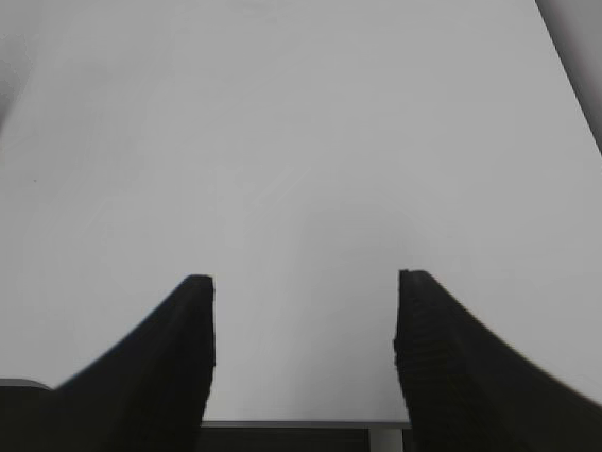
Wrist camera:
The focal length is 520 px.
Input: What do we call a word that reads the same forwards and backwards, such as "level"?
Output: A word that reads the same both ways is called a palindrome.
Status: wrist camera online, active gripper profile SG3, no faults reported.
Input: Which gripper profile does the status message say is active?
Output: SG3
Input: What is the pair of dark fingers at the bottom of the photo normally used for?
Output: gripping and holding things
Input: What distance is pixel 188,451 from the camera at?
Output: 10.0 cm
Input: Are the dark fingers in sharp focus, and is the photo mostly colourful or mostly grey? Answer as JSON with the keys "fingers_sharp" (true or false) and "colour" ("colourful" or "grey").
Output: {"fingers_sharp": false, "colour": "grey"}
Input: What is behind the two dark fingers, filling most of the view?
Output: a plain pale flat surface
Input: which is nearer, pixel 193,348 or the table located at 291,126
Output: pixel 193,348
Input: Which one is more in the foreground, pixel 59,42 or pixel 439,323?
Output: pixel 439,323
